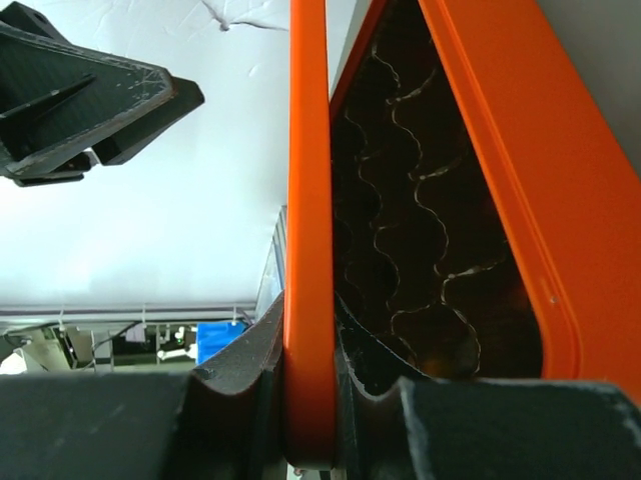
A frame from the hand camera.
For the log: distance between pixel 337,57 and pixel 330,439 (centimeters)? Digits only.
43.4
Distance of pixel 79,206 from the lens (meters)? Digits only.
0.563
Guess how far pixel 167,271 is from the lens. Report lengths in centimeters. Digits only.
70.6
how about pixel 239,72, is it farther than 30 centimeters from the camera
Yep
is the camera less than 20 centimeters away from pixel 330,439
Yep
